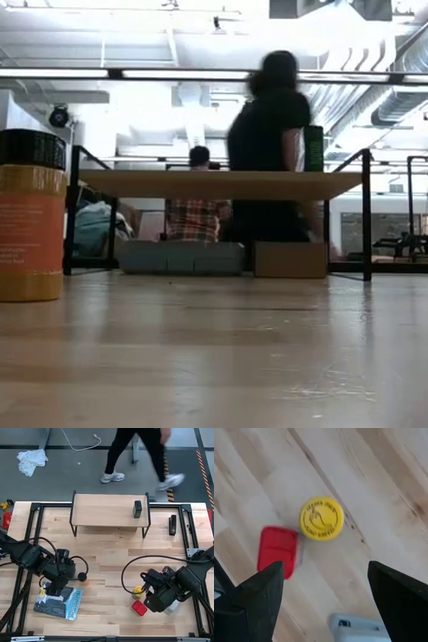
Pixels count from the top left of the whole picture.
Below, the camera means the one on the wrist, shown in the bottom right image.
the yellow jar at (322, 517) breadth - 0.05 m
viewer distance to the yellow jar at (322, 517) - 0.21 m
